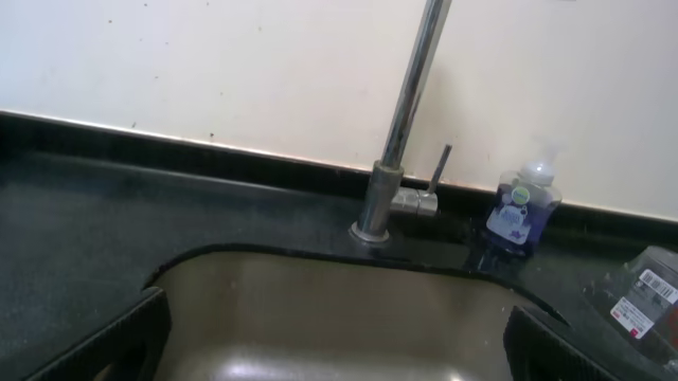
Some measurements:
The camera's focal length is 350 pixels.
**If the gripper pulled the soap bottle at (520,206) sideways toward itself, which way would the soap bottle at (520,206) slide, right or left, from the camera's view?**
left

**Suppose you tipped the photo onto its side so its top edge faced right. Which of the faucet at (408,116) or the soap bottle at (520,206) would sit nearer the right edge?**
the faucet

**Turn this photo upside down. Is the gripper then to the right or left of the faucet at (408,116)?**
right

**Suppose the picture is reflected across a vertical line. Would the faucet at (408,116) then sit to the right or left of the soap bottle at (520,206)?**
right

